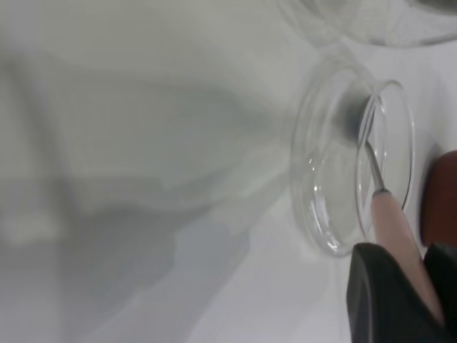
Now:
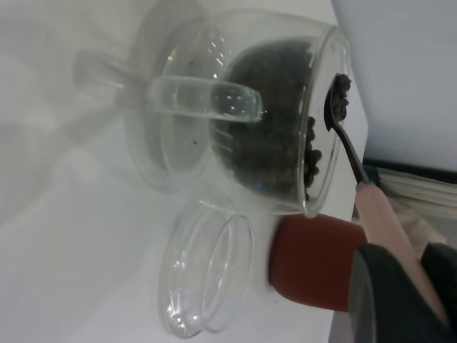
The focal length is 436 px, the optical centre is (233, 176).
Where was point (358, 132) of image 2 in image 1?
out of view
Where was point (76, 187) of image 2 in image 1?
out of view
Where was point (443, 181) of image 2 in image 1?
out of view
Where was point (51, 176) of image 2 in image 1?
out of view
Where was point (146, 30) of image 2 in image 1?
out of view
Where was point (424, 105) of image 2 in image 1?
out of view
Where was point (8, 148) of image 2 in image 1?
out of view
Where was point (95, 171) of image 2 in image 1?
out of view
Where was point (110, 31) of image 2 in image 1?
out of view
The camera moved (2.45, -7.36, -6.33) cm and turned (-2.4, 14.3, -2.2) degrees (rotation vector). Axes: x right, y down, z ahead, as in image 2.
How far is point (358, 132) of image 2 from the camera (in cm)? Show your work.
In image 1: out of view, so can't triangulate
Estimated depth ~ 85.0 cm
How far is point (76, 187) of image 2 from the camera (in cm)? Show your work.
In image 1: out of view, so can't triangulate
Estimated depth ~ 18.1 cm
